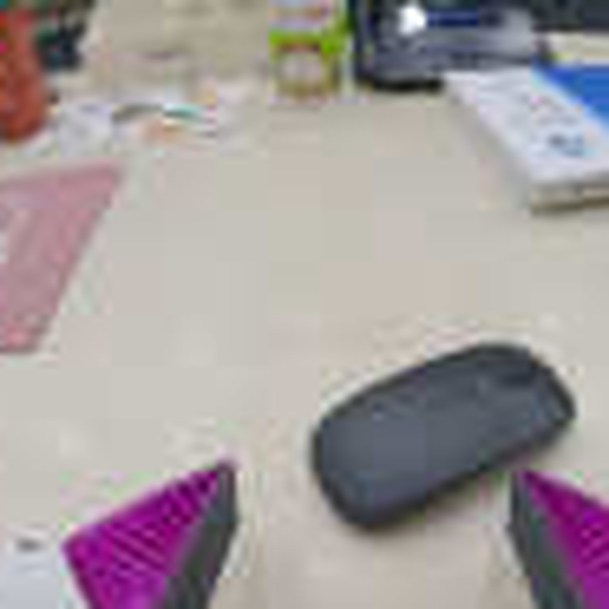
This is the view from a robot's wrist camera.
depth from camera for the surface at column 101, row 9
(in mm) Roughly is fine.
Maybe 597 millimetres.

Estimate the camera's range to the surface at column 435, row 225. (in mm) Roughly is fine.
Roughly 344 millimetres from the viewpoint.

What distance separates the surface at column 140, row 81 from the camera? (in mm) Roughly is fine.
Somewhere near 586 millimetres.

How far is the surface at column 599, row 193 from me, looking through this camera? (in mm) Roughly is fine.
The depth is 332 millimetres.

Which of the surface at column 520, row 605 and the surface at column 108, row 291 is the camera farther from?
That's the surface at column 108, row 291.

